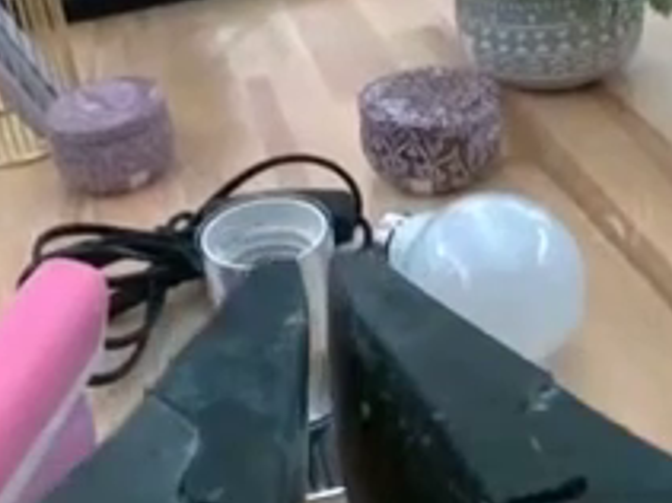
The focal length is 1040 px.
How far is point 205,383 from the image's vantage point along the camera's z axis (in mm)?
78

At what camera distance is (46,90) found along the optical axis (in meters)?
0.524

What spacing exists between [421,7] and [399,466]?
1.882 ft

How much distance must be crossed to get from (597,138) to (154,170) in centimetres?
19.8

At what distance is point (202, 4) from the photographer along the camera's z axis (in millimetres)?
683

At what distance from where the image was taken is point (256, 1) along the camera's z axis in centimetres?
67.8

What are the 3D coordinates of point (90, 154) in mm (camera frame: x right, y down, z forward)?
(-111, -44, 468)

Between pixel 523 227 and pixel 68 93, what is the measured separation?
0.842 ft

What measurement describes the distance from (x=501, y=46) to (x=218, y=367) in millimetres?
442

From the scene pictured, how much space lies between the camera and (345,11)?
0.642 m

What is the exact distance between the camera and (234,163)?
0.491 metres

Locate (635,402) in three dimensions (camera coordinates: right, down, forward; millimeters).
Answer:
(87, 43, 327)

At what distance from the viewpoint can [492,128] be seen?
437 millimetres

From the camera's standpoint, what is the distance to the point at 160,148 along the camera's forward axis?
480 mm

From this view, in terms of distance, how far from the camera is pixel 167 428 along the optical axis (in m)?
0.072

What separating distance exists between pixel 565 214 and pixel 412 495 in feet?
1.135

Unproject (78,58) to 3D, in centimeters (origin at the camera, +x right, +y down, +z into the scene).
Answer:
(-15.9, -11.8, 62.9)
